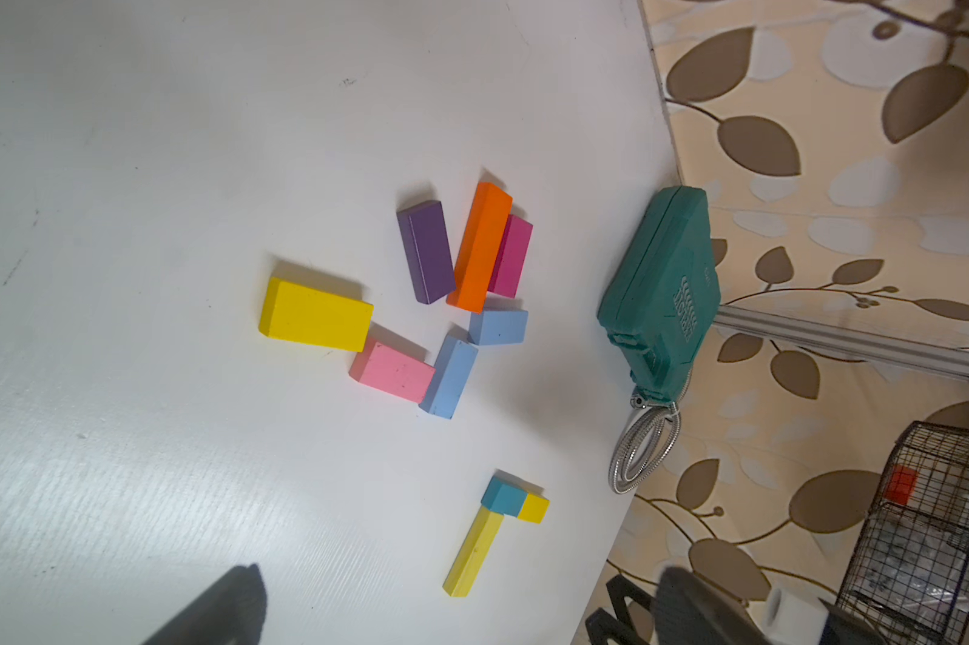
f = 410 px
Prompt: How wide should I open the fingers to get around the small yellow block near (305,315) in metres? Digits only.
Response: 0.029

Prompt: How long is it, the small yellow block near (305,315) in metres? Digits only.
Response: 0.060

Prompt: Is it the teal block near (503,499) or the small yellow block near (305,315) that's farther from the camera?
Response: teal block

